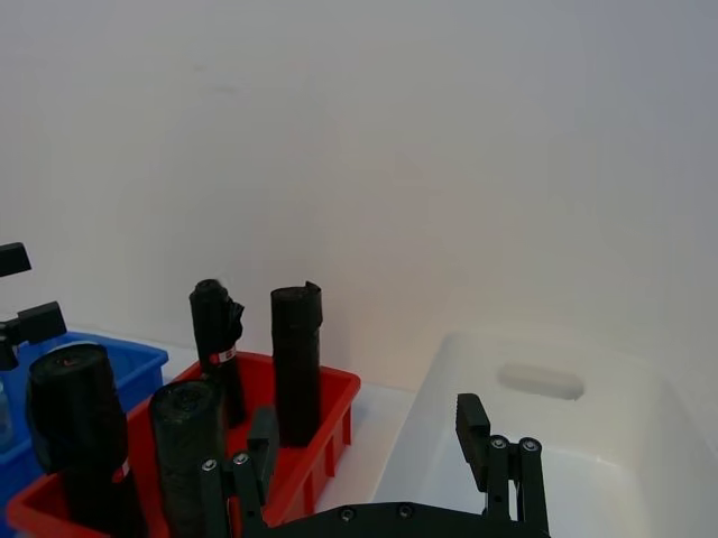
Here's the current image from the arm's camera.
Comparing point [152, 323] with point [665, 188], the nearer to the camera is point [665, 188].
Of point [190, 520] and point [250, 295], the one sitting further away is point [250, 295].
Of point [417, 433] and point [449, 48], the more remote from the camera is point [449, 48].
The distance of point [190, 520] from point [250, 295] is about 350 millimetres.
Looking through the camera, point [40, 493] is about 302 millimetres away.
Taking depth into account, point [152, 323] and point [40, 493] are 361 millimetres apart.
